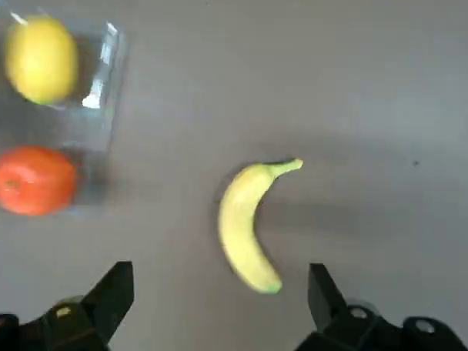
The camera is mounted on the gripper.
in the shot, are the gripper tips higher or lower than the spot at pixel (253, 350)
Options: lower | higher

higher

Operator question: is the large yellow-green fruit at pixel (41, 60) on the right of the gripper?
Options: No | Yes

No

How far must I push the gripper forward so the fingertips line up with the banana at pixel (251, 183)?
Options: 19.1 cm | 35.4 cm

19.1 cm

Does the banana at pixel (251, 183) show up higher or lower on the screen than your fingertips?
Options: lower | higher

higher

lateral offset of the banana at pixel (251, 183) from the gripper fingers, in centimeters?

right 2.0 cm

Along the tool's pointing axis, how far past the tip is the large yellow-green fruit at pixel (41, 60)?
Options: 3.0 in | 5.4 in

5.4 in

